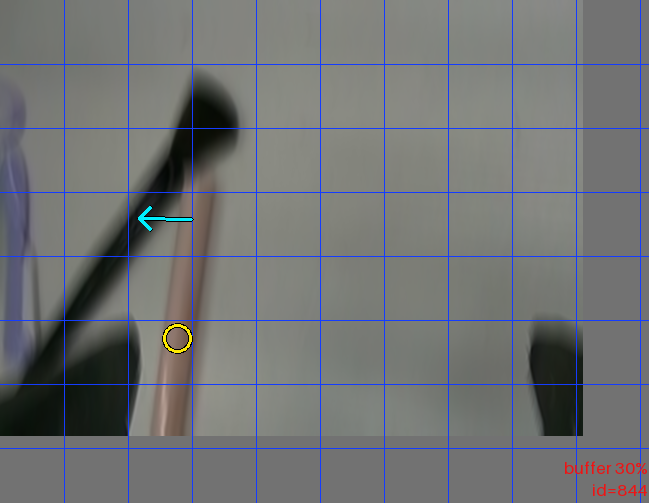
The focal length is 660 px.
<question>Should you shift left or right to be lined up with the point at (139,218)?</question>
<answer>Left</answer>
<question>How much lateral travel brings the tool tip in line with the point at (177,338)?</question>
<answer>Left: 0.065 meters</answer>
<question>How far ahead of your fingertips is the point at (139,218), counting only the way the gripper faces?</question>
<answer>About 0.119 meters</answer>
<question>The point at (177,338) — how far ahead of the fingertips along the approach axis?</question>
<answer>About 0.074 meters</answer>
